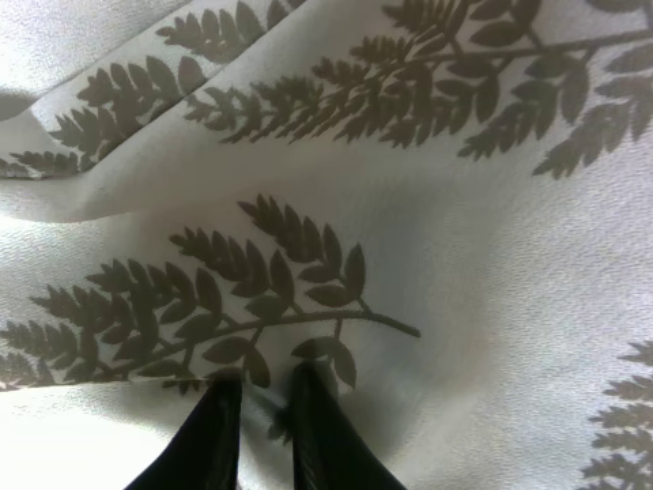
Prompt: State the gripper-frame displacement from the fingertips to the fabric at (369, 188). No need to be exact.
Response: 0.02 m right; 0.05 m up; 0.01 m forward.

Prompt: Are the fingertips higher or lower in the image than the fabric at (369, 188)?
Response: Lower.

